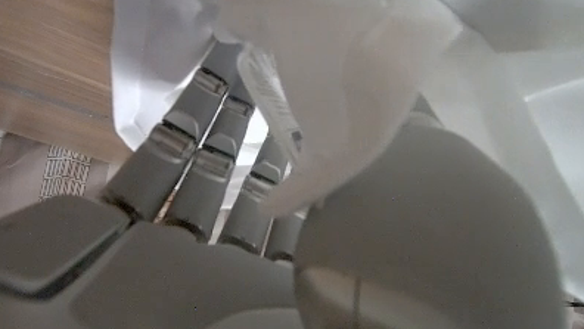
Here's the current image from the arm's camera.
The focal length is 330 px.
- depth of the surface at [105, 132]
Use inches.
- 14.6 inches
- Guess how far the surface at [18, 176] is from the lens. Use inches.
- 19.9 inches
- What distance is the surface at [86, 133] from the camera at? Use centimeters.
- 39.2 centimeters
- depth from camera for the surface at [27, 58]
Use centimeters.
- 22.2 centimeters
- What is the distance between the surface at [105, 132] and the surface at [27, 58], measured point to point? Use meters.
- 0.154 meters
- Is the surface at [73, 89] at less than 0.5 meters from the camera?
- Yes
